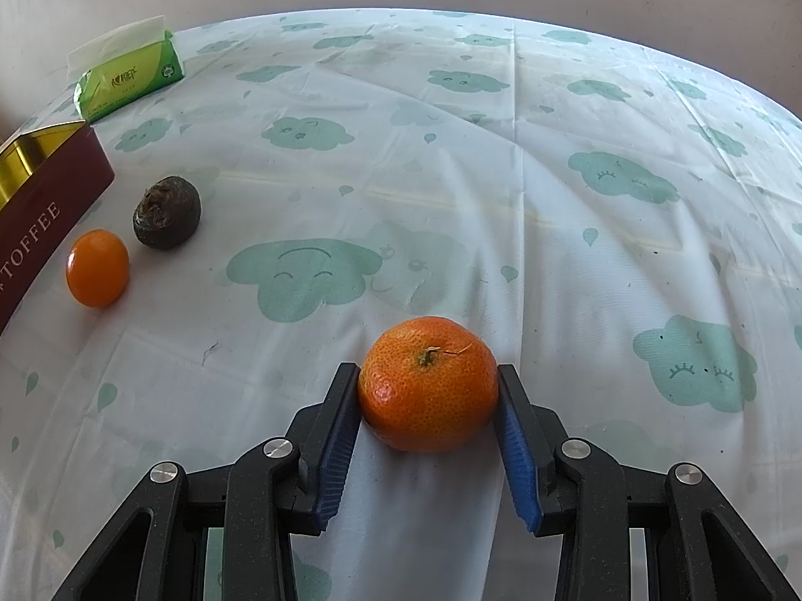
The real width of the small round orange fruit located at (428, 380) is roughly four centimetres.
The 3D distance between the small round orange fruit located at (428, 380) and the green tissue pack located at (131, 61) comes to forty-five centimetres.
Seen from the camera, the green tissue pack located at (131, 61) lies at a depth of twenty-nine centimetres.
